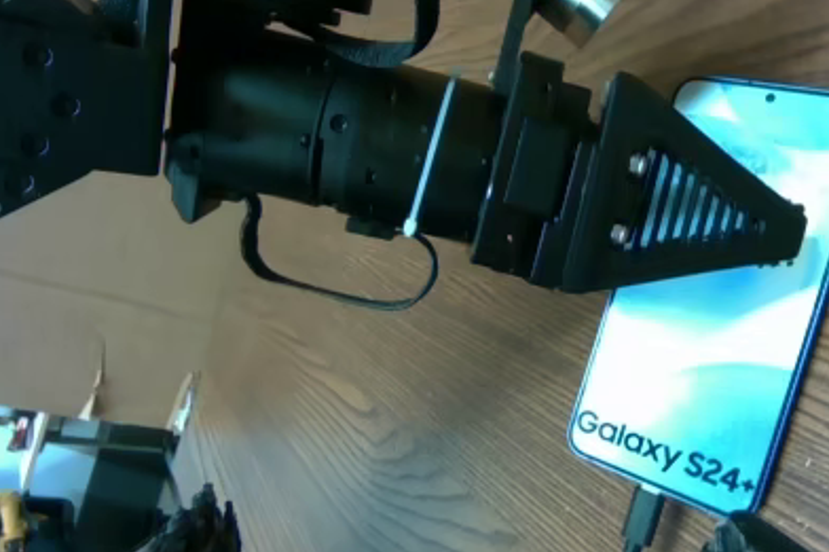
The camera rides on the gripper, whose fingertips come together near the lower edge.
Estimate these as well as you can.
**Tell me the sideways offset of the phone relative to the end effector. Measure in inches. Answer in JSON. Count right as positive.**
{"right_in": 3.3}

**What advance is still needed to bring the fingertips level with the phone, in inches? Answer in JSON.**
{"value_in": 6.5}

